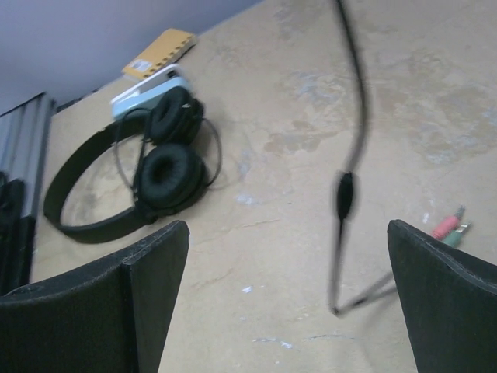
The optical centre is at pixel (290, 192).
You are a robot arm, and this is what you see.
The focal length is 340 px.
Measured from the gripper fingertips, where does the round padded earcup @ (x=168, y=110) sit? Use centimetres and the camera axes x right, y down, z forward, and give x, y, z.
[-12.2, -9.8, 19.2]

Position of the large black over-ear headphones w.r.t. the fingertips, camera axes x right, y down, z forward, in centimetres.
[-11.0, -2.7, 16.5]

